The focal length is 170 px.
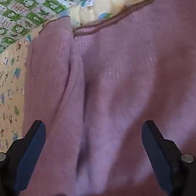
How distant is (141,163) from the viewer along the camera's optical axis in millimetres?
157

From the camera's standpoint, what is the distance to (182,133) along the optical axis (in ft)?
0.43

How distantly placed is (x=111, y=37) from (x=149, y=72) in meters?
0.07

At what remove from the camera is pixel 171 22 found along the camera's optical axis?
0.508ft

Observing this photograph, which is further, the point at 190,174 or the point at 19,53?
the point at 19,53

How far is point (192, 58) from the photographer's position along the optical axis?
13.5 cm

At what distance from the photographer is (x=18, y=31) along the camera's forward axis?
398 mm

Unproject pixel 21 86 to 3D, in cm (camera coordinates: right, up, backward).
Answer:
(-17.8, 2.3, -38.0)

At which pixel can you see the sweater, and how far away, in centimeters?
[179,75], 14.1 centimeters

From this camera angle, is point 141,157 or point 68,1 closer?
point 141,157

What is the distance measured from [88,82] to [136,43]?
7.4 cm

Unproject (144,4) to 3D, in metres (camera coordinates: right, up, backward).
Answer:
(0.054, 0.106, -0.176)

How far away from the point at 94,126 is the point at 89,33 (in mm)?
123

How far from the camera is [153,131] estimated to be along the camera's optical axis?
0.10 meters

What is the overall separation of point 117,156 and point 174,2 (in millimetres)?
168

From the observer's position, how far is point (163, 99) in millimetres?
148

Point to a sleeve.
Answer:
[49, 89]

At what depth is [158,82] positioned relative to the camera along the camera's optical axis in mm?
156

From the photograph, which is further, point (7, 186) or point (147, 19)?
point (147, 19)
